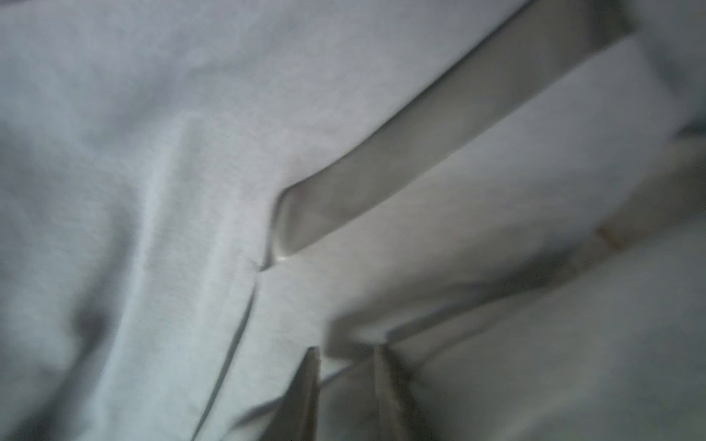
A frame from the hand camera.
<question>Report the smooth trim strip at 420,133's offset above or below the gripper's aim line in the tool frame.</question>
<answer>You'd move 7.2 cm up.</answer>
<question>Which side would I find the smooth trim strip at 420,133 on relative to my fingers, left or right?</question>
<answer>It's right for the smooth trim strip at 420,133.</answer>
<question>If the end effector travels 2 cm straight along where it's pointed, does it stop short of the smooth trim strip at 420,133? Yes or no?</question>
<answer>Yes</answer>
